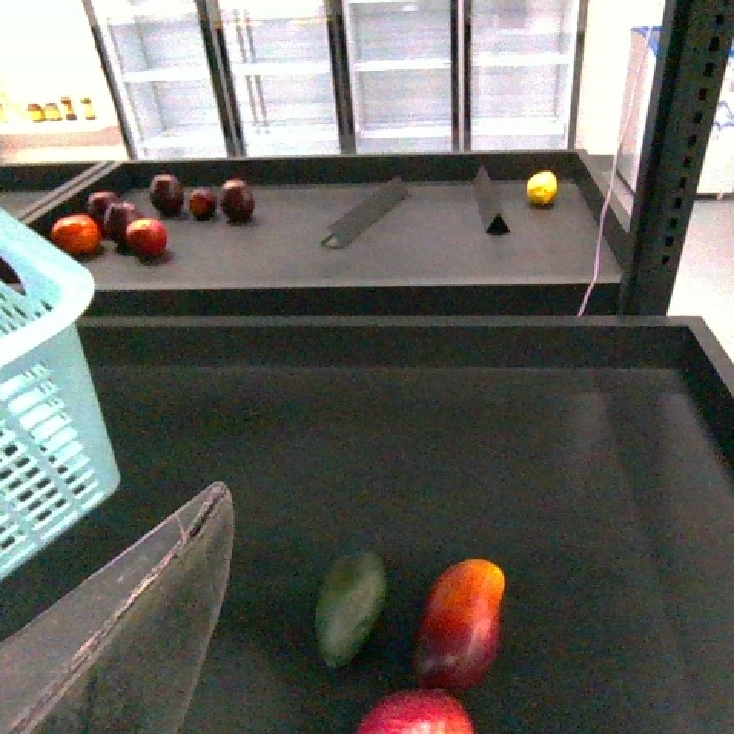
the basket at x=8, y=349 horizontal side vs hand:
left
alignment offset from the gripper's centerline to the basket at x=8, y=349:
left: 8.7 inches, down: 2.8 inches
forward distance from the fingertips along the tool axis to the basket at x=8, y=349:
7.5 inches
